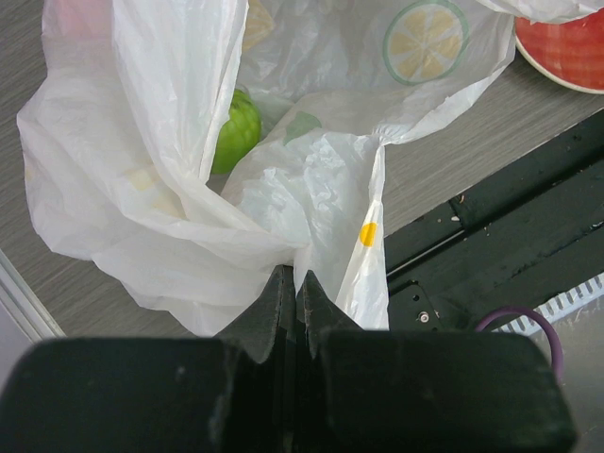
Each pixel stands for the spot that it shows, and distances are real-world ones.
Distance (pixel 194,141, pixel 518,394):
16.2 cm
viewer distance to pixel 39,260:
36.0 cm
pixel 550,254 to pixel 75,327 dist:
48.6 cm
